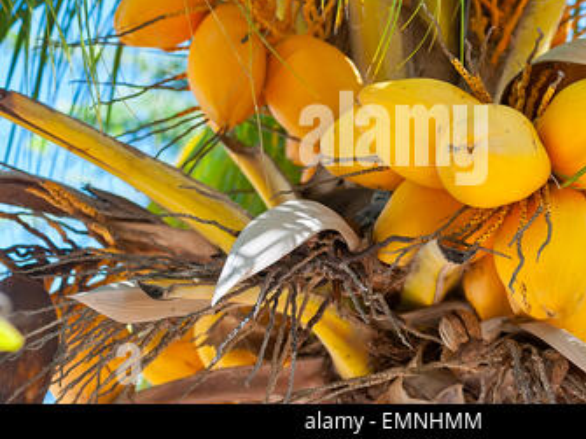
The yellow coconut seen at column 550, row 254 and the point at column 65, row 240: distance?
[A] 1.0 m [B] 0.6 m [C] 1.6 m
A
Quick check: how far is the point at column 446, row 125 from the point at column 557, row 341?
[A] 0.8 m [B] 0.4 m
B
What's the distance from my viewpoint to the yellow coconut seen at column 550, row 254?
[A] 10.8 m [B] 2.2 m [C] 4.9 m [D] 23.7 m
B
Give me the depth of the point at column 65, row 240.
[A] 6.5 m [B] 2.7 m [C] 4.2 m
B
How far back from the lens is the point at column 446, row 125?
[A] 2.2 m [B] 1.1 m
A
